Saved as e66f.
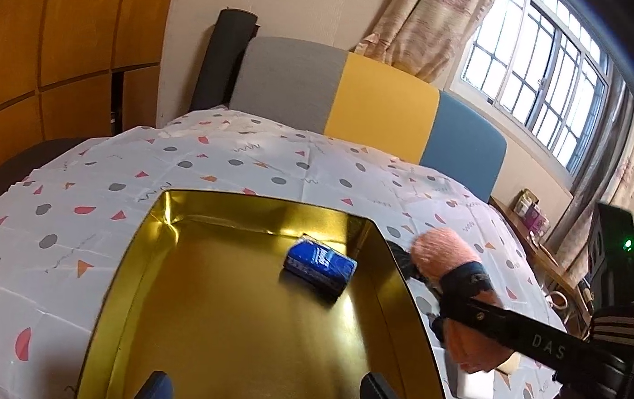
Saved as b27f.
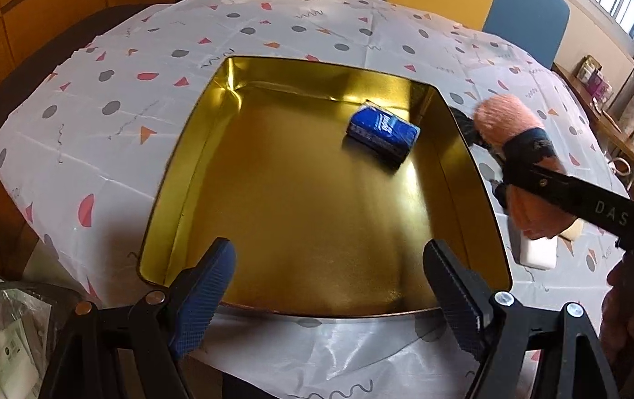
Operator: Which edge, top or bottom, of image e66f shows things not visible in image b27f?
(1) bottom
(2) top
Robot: 2
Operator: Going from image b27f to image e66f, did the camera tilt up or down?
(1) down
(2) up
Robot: 2
